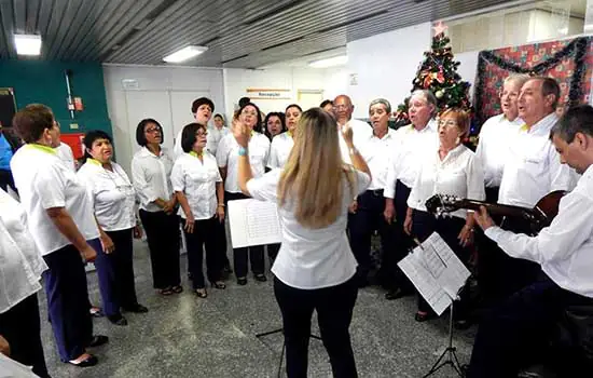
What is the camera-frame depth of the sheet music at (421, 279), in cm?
204.1
